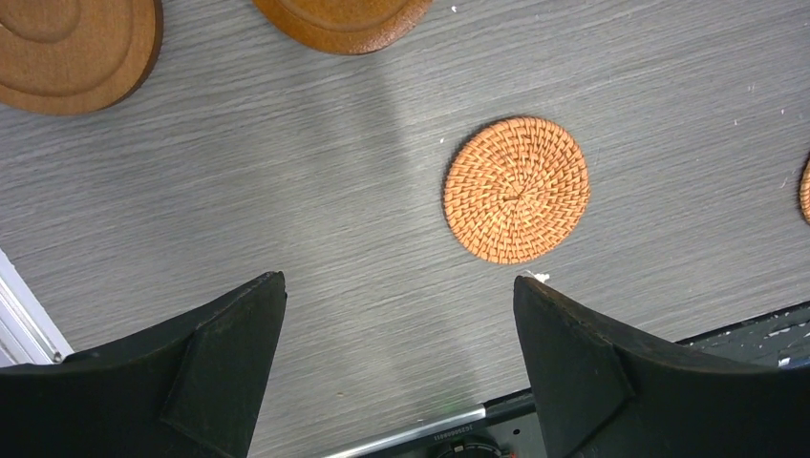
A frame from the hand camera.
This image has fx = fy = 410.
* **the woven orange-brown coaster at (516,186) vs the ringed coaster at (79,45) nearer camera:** The ringed coaster
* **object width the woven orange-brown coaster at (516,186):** 9.7 cm
